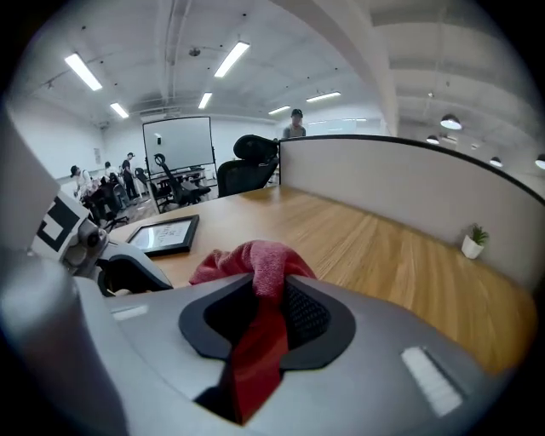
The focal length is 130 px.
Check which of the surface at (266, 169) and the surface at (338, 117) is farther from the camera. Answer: the surface at (338, 117)
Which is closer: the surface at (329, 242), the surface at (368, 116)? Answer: the surface at (329, 242)
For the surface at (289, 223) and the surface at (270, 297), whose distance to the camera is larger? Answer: the surface at (289, 223)
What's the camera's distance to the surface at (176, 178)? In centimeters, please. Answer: 212.4 cm
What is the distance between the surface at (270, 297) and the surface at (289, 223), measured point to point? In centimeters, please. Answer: 26.3 cm
